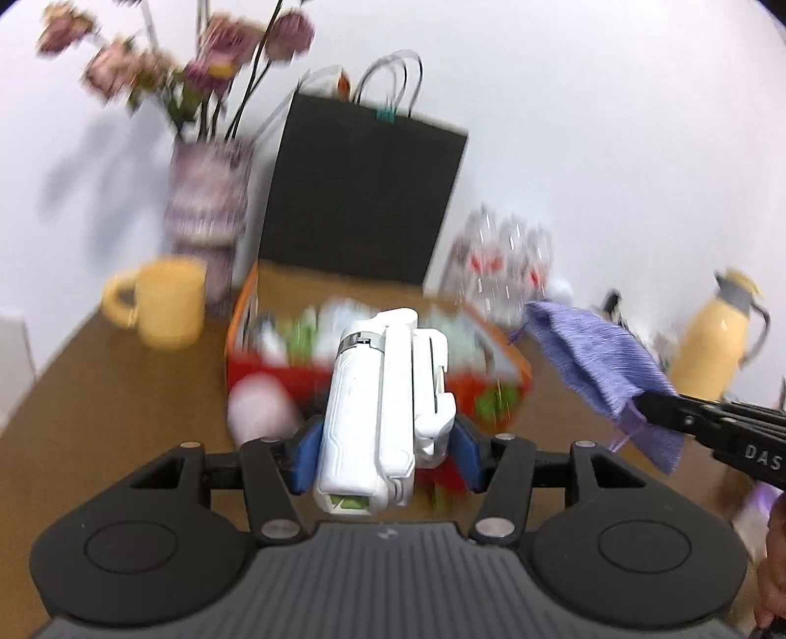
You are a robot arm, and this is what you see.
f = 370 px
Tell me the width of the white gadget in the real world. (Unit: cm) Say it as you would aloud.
five centimetres
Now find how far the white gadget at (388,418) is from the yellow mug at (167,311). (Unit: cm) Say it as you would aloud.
thirty-four centimetres
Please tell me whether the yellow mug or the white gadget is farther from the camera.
the yellow mug
